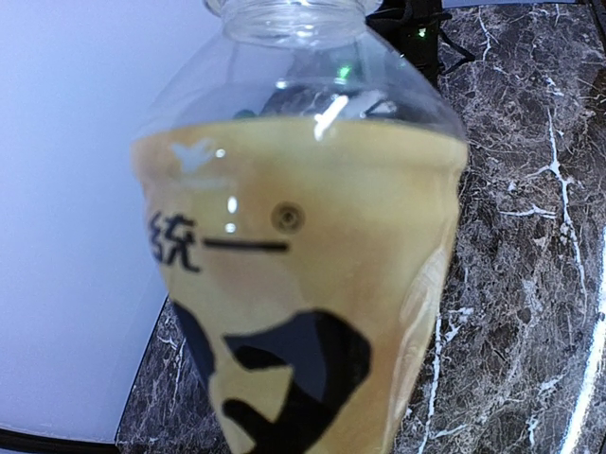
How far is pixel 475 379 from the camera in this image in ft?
0.89

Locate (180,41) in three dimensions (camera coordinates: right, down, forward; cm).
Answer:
(-23.5, -38.2, 56.1)

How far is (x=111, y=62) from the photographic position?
0.47m

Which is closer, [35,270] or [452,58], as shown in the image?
[35,270]

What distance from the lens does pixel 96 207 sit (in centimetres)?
49.6

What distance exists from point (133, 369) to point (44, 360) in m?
0.19

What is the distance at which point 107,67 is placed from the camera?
465 millimetres

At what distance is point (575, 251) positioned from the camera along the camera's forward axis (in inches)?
10.21

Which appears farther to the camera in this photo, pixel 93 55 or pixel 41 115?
pixel 93 55

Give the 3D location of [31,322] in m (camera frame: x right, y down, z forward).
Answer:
(-0.455, 0.163, 0.416)

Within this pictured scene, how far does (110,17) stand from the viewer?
1.450ft

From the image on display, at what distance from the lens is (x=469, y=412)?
66mm

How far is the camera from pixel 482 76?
0.42 m

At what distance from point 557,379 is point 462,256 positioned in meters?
0.18

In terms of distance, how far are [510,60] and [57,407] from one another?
3.366ft

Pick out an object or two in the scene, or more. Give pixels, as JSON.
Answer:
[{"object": "tea bottle", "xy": [303, 284]}]

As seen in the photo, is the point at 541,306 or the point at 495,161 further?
the point at 495,161

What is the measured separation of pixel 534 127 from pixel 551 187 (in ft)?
0.32
